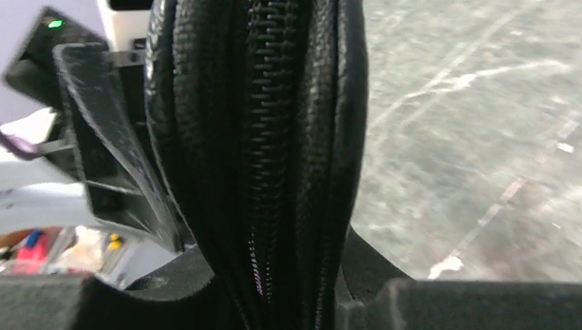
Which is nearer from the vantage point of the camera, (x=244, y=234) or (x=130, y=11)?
(x=244, y=234)

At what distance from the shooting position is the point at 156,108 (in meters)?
0.07

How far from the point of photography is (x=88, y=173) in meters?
0.23

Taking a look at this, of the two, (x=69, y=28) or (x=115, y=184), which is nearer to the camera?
(x=115, y=184)

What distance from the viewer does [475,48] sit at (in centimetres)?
39.8

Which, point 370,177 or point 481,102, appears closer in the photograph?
point 481,102

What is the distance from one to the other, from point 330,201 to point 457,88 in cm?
36.9

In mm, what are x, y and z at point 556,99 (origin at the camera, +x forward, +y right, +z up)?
(320, 215, 53)

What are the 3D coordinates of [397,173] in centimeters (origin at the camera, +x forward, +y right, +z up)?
(41.7, 10.9, -0.9)

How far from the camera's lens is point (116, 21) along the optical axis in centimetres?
24.8

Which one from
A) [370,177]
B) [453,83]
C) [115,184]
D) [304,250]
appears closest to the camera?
[304,250]

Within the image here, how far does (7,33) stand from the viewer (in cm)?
61.0

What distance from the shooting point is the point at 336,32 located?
0.236ft

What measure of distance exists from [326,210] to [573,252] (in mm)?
279

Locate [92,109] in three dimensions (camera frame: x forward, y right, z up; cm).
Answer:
(21.8, -10.3, 2.9)

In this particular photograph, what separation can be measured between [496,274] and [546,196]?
70 millimetres

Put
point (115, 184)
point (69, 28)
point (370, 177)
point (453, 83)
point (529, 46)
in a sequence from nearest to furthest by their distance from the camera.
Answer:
point (115, 184) → point (69, 28) → point (529, 46) → point (453, 83) → point (370, 177)

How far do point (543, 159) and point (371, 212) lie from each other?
169 mm

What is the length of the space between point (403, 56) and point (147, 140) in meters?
0.34

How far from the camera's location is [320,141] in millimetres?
73

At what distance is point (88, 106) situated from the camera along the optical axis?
217 mm

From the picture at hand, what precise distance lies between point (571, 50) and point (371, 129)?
20.7 centimetres

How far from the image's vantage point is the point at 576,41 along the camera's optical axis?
1.060 feet
